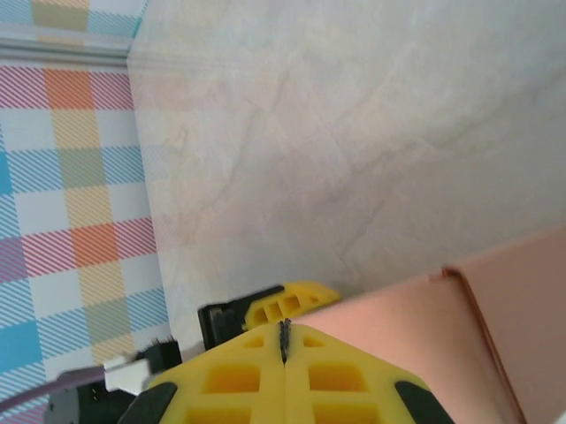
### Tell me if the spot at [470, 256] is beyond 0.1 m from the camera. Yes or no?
yes

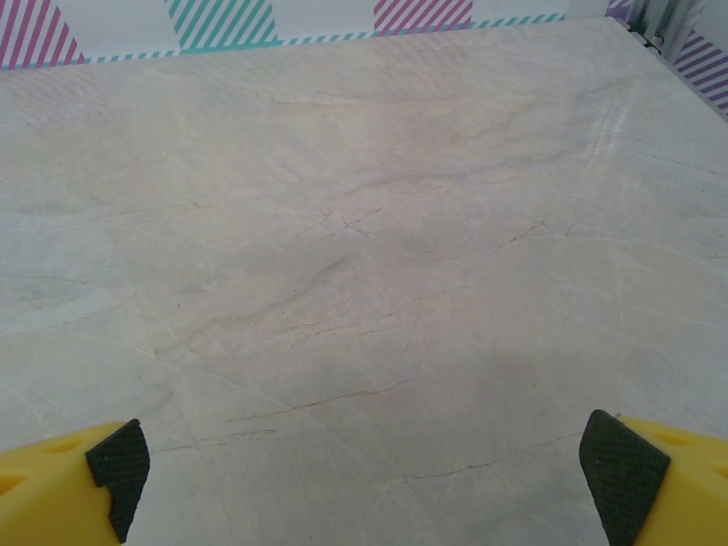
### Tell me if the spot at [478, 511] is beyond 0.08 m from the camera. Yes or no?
yes

